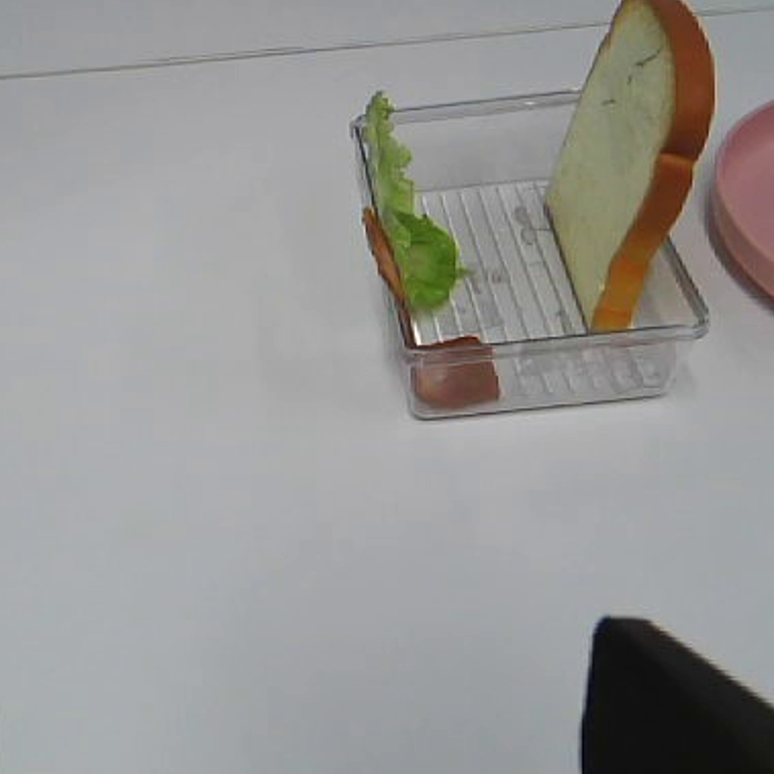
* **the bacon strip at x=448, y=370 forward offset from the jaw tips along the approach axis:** 0.328m
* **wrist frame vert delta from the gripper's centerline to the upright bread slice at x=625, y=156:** up by 0.025m
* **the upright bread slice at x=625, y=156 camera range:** 0.460m
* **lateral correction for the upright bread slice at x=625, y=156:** right by 0.162m
